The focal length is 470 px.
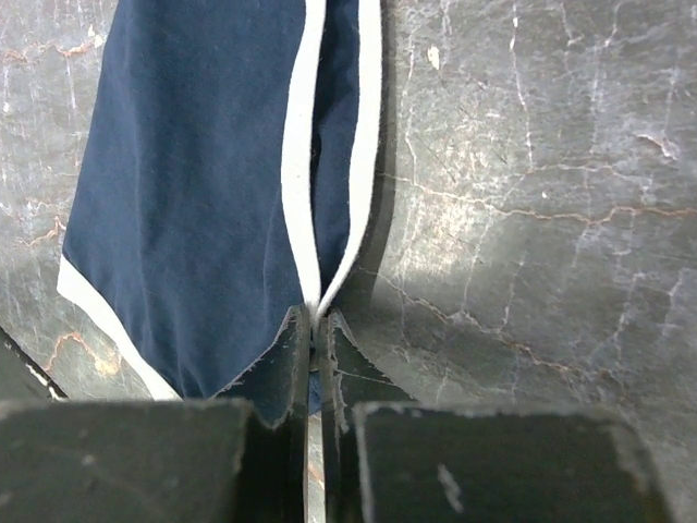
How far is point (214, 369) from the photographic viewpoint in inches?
7.29

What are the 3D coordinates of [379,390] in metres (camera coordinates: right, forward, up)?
(0.005, 0.083, -0.023)

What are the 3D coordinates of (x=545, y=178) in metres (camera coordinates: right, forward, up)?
(0.046, 0.113, 0.020)

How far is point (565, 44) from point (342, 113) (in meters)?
0.059

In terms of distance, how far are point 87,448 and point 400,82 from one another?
0.119 meters

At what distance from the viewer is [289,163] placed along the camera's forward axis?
14.4 cm

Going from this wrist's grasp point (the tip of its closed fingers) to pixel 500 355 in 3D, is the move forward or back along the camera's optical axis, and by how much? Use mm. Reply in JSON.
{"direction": "back", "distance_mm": 23}

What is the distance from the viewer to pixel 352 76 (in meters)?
0.134

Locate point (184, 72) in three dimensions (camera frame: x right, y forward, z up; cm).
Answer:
(-5.8, 16.4, 6.7)

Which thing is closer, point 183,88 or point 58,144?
point 183,88

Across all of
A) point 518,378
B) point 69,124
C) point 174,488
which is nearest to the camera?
point 174,488

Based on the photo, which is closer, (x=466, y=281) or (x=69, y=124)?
(x=466, y=281)

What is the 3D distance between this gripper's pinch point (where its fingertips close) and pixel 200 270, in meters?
0.057

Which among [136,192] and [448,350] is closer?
[448,350]

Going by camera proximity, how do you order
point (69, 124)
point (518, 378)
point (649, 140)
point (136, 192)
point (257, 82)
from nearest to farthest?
point (649, 140) → point (518, 378) → point (257, 82) → point (136, 192) → point (69, 124)

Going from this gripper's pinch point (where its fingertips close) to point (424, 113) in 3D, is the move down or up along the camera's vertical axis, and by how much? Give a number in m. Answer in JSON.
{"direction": "up", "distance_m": 0.056}

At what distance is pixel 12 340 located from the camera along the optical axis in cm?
32.1

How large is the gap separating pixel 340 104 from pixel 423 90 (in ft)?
0.083

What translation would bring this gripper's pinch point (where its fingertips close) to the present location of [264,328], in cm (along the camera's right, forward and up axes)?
(-2.1, 2.0, -0.7)

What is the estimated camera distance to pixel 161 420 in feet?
0.108

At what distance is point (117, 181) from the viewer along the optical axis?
0.205 metres

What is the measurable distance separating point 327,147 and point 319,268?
37 mm

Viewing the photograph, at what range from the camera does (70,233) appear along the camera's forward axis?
235 millimetres

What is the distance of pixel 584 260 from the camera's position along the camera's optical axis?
11.1cm

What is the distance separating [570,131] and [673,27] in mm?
25

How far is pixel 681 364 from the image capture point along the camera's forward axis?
0.104 meters

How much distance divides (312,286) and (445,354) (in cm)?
4.4
